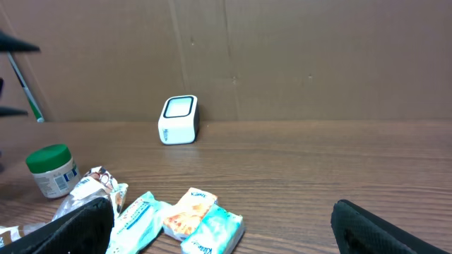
- Suppose the image is rotated 180 degrees. Which of the teal pack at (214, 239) or the barcode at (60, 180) would end up nearer the top edge?
- the teal pack
- Rotate this picture by 180°. Which side is the teal pack on relative to the barcode, left or right?
- left
- In a selfie-style mirrored version of this photo, is the barcode on the right side?
- yes
- Suppose the lens is sharp at the distance of the barcode. Is the teal pack blurry from being in front of the focus or behind the focus?
- in front of the focus
- With y growing downward, would a filter keeping objects whose y is smaller than the y of the barcode keep the teal pack?
- no
- At a constant speed, which of the barcode or the teal pack would the camera reach later if heading straight for it?
- the barcode
